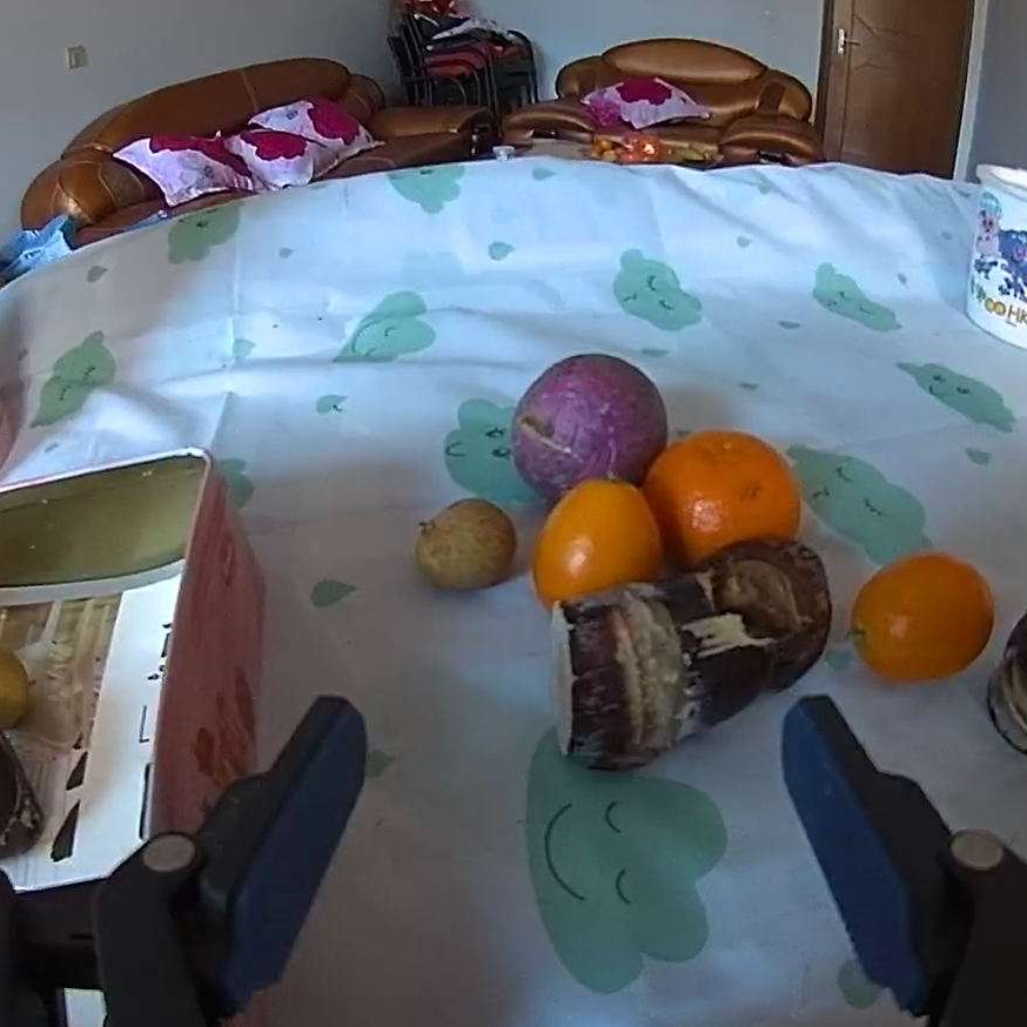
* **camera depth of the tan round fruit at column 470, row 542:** 20 cm
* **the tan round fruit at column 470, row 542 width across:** 3 cm
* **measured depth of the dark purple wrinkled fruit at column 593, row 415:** 21 cm
